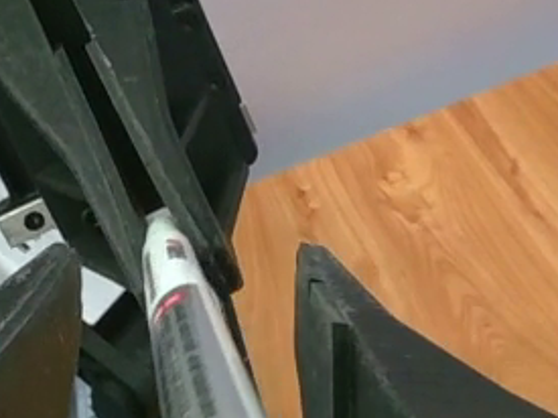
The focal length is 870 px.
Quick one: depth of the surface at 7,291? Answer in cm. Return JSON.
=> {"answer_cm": 12.1}
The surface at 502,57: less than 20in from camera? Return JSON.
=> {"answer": false}
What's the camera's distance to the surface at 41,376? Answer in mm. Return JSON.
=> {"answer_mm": 124}
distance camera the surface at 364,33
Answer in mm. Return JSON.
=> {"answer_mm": 811}
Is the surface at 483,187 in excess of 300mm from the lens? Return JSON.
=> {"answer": true}
